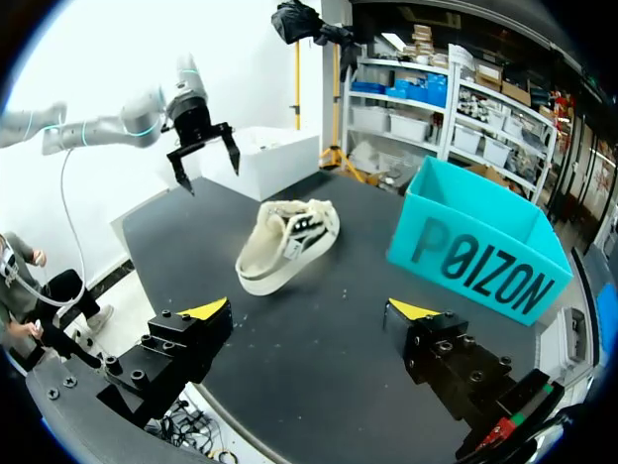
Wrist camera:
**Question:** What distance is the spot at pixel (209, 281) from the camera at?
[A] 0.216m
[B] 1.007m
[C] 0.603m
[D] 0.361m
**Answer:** D

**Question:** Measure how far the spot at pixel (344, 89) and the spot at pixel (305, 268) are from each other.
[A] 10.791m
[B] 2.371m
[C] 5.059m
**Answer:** B

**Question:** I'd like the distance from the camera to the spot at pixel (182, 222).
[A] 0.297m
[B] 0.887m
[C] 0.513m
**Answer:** C

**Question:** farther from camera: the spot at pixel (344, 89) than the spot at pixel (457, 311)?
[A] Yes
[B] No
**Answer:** A

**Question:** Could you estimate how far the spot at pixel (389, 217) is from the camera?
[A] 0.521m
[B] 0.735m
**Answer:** A

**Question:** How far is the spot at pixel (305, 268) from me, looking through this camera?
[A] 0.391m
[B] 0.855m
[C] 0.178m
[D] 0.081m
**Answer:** A

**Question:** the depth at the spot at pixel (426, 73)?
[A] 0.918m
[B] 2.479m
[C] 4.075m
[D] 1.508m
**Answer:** D

